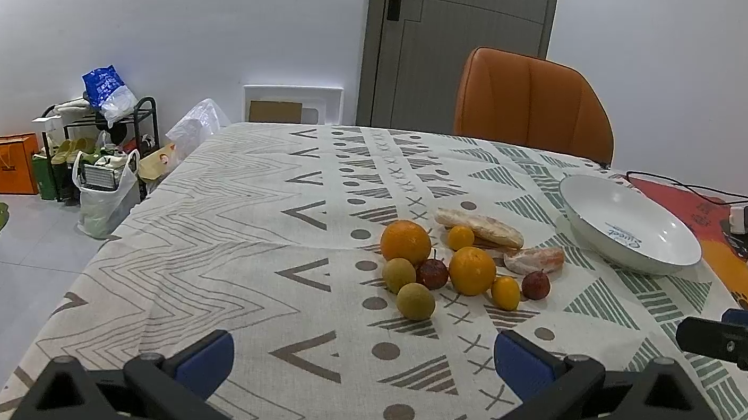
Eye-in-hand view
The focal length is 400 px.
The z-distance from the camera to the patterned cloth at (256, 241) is 331 millimetres.
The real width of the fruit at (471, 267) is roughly 36 millimetres.
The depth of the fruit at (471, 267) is 294 millimetres.
